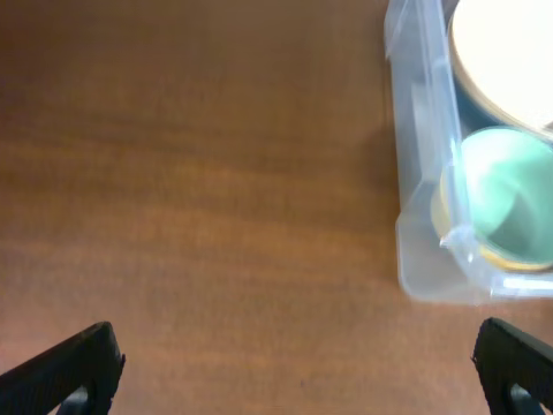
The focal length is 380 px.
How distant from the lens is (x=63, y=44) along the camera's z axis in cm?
40.3

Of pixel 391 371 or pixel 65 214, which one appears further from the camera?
pixel 65 214

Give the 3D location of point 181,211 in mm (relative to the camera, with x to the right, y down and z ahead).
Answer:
(-83, 4, 336)

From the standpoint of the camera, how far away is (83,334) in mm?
87

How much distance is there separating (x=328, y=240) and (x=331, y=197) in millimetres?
43

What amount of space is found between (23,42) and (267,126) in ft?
0.876

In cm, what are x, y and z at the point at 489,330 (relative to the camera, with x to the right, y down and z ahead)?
(5.2, 3.0, 8.7)

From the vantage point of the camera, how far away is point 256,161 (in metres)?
0.361

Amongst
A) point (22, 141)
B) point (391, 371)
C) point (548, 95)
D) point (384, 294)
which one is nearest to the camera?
point (391, 371)

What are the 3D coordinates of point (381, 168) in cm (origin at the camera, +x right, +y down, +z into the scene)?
(10.6, -3.9, 36.8)

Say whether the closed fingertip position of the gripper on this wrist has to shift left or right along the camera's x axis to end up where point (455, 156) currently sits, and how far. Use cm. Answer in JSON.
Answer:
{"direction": "right", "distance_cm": 10.0}

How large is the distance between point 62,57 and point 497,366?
0.455 m

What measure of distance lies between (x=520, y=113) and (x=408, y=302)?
0.793 ft

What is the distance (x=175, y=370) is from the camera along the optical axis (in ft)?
0.934

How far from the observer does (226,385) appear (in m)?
0.282

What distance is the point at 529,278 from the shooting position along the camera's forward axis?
191mm

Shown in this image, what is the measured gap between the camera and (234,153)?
0.363 m

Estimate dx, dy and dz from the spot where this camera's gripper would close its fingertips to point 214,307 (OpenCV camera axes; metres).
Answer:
(-0.055, 0.046, 0.210)

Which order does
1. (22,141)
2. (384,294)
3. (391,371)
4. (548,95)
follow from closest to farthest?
(391,371)
(384,294)
(22,141)
(548,95)

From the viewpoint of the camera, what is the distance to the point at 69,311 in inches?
11.70

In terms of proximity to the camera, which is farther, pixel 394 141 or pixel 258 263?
pixel 394 141

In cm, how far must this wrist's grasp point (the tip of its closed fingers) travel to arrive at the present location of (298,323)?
21.8

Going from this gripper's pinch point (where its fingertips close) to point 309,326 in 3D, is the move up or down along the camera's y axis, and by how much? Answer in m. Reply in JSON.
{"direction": "down", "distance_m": 0.063}

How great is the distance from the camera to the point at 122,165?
0.351 m

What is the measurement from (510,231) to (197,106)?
1.072 feet

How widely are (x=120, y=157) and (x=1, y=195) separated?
0.326ft

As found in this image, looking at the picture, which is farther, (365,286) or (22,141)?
(22,141)
